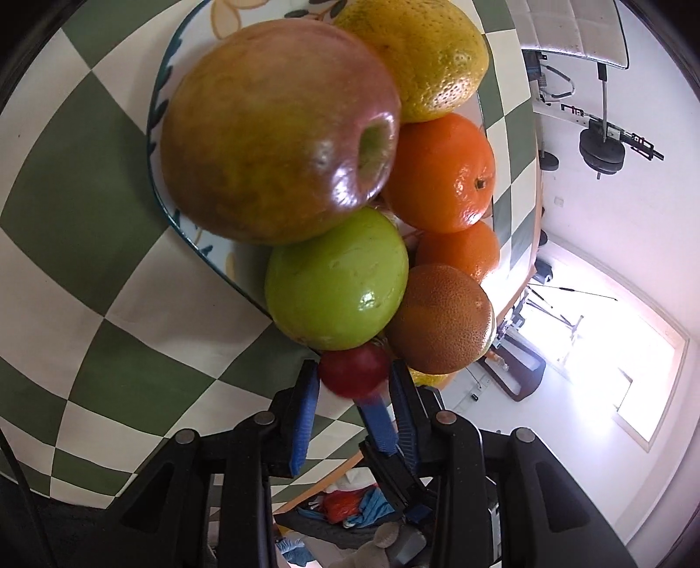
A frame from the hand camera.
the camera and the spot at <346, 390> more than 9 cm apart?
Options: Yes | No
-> Yes
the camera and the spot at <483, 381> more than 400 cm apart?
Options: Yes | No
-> No
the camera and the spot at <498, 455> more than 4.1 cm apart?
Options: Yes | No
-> Yes
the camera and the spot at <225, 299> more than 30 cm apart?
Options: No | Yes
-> No
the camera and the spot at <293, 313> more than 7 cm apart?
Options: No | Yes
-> Yes
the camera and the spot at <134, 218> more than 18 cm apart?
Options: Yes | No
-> No
